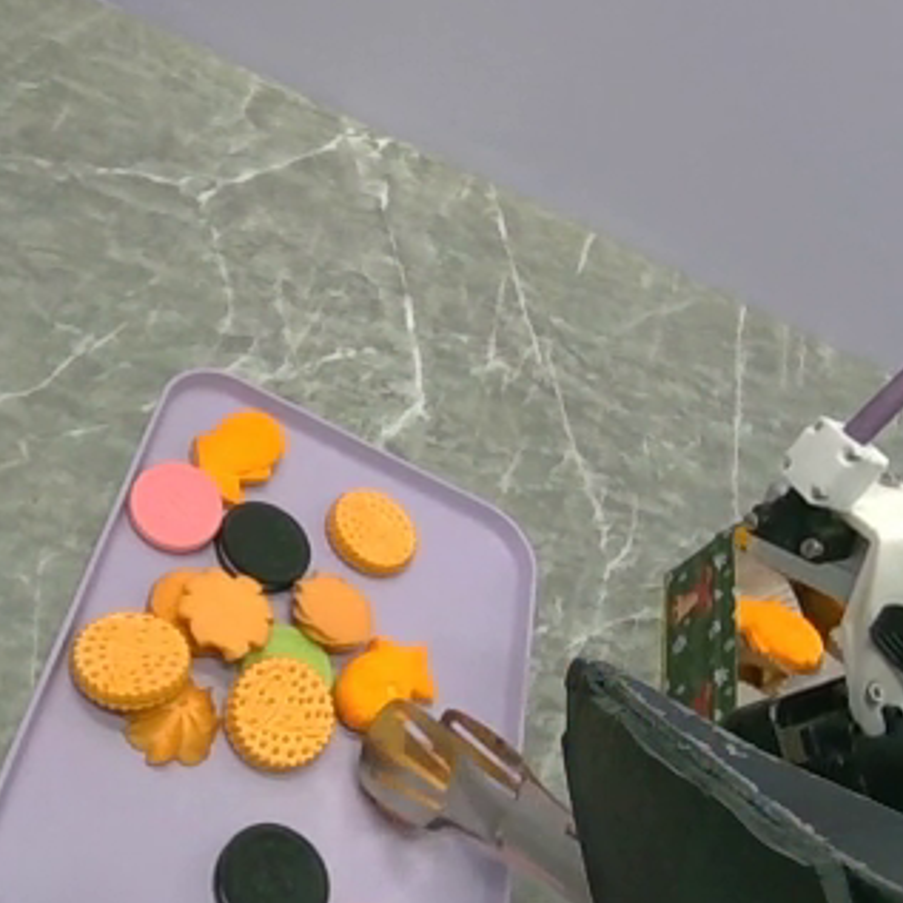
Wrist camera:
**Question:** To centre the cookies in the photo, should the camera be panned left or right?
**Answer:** Left.

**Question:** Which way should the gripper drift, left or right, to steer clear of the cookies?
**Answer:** Right.

